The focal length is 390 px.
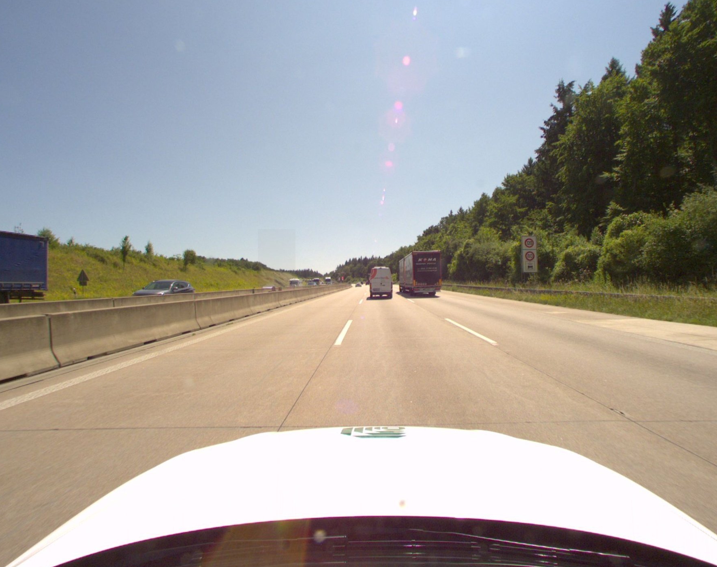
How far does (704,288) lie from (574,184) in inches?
1776

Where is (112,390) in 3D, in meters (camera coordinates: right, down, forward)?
(-3.57, 1.54, 5.85)

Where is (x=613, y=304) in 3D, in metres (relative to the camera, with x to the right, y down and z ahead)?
(10.82, 0.88, 16.44)

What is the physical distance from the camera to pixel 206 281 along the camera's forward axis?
7156cm

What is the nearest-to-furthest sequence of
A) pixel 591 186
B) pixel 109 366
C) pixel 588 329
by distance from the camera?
pixel 109 366, pixel 588 329, pixel 591 186

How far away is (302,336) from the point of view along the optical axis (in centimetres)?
1131

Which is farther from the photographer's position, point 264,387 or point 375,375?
point 375,375

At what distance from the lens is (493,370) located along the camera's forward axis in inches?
259

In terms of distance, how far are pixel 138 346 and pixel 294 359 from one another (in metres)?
4.88

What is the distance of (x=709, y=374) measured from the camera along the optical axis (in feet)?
19.7

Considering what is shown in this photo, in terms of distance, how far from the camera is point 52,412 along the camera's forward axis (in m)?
4.93

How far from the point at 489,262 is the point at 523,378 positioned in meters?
43.8

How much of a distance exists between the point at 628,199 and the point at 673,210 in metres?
24.2

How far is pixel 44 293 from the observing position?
23.4 m

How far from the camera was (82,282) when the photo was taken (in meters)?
35.8

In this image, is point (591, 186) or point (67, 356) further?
point (591, 186)

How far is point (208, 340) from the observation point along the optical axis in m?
10.9

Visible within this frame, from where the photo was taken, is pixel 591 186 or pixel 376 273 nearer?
pixel 376 273

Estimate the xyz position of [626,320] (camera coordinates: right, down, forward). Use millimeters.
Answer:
(9176, 1241, 13251)

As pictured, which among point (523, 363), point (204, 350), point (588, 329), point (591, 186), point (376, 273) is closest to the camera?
point (523, 363)

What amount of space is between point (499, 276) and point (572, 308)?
1018 inches

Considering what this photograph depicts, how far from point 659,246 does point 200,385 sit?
2206 cm

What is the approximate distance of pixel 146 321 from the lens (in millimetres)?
10749
